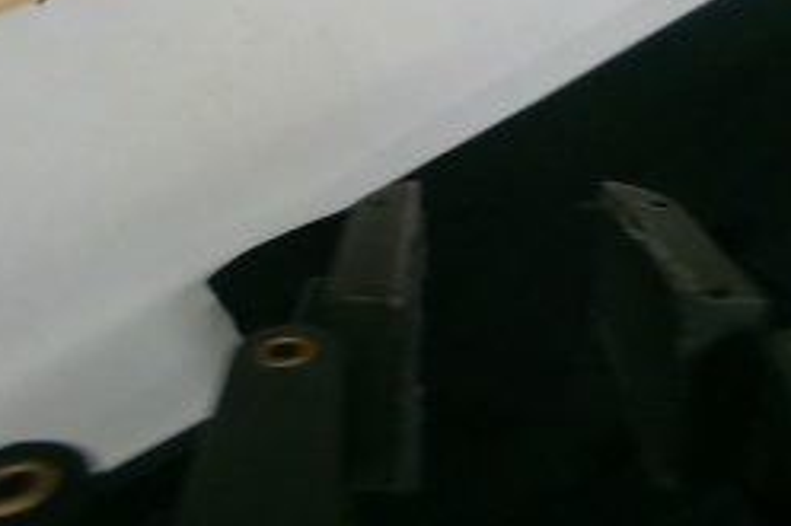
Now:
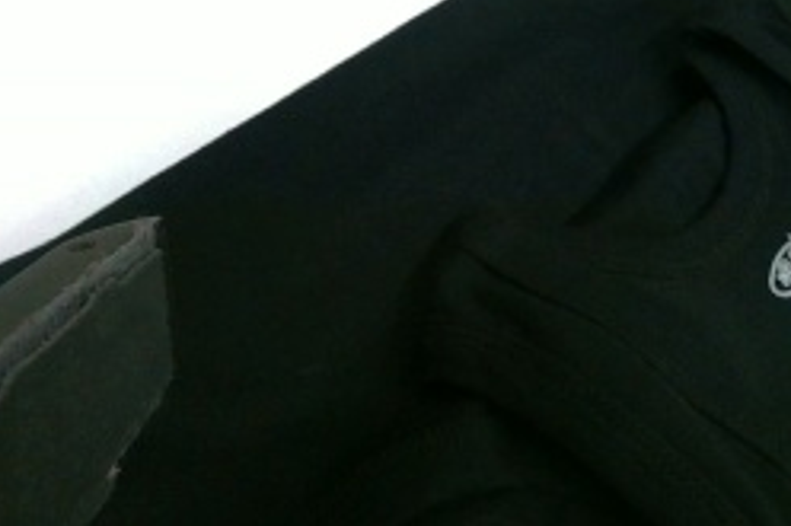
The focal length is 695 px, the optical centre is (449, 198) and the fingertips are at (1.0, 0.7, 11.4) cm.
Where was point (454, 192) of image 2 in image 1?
[720, 199]
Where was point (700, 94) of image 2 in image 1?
out of view
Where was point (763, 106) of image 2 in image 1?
out of view
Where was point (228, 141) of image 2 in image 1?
[487, 137]
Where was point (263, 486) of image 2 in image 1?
[538, 459]
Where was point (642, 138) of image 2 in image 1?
out of view
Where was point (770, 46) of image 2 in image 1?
out of view
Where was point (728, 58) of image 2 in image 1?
out of view
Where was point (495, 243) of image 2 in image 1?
[770, 257]
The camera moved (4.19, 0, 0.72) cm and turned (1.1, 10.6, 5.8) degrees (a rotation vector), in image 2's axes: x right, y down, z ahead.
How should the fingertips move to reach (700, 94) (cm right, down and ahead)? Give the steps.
In image 1: out of view, so can't triangulate
Estimated depth ≈ 26.2 cm
Right of the camera = (x - centre x) · depth / focal length = (700 - 449) · 26.2 / 695 = 9.5 cm
Down from the camera = (y - centre y) · depth / focal length = (94 - 198) · 26.2 / 695 = -3.9 cm
From the fingertips = (right, down, depth) - fingertips = (9.5, -3.9, 26.2) - (1.0, 0.7, 11.4) = (8.5, -4.6, 14.8) cm
Between the fingers? no
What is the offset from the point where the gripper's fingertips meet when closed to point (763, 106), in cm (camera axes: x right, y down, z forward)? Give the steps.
In image 1: out of view, so can't triangulate
Estimated depth ≈ 25.6 cm
Right of the camera = (x - centre x) · depth / focal length = (763 - 449) · 25.6 / 695 = 11.6 cm
Down from the camera = (y - centre y) · depth / focal length = (106 - 198) · 25.6 / 695 = -3.4 cm
From the fingertips = (right, down, depth) - fingertips = (11.6, -3.4, 25.6) - (1.0, 0.7, 11.4) = (10.6, -4.1, 14.2) cm
Between the fingers? no
